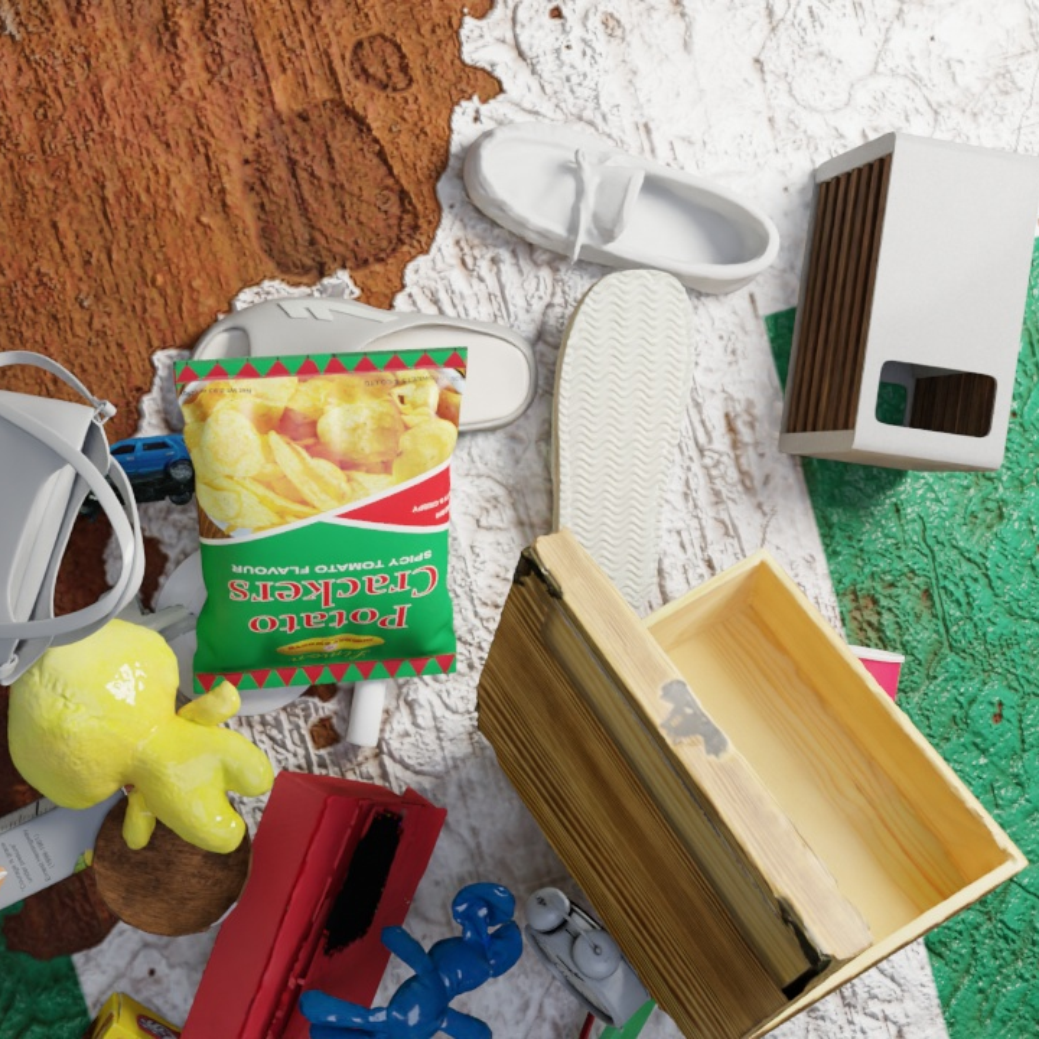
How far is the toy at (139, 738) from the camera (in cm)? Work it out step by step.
Endpoints: (10, 687), (245, 837)
True span ≈ 18.8 cm
Span in the image = sqrt((245 - 10)^2 + (837 - 687)^2) = 279 px
Focal length ≈ 1320 px
Depth = focal length * true span / span in the image = 1320 * 18.8 / 279 = 88.9 cm
